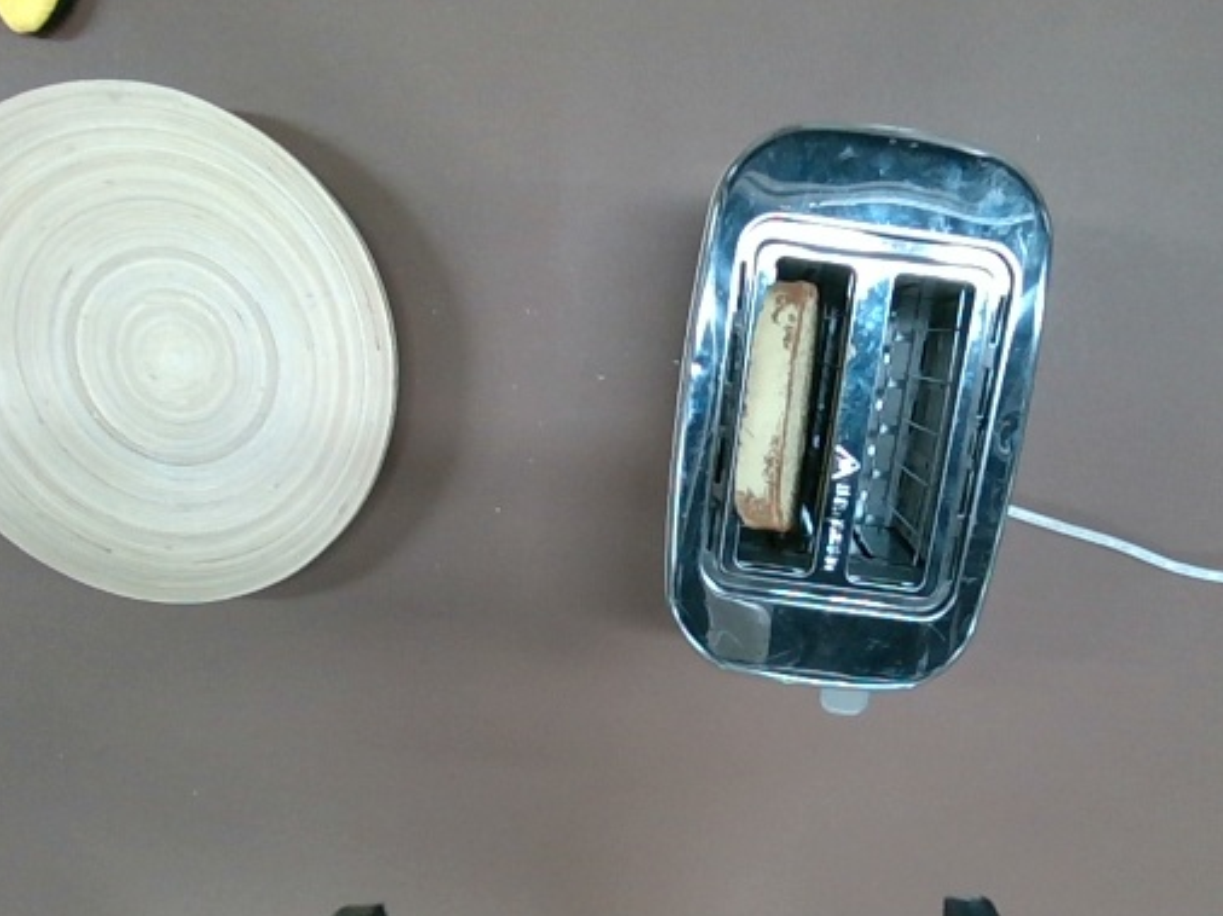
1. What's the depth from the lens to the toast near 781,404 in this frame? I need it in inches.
around 14.8 in
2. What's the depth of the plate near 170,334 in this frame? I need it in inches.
around 22.8 in
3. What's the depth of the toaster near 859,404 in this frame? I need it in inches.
around 16.3 in
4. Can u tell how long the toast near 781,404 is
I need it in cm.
around 10.1 cm
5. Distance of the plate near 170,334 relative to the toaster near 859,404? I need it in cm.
around 44.5 cm
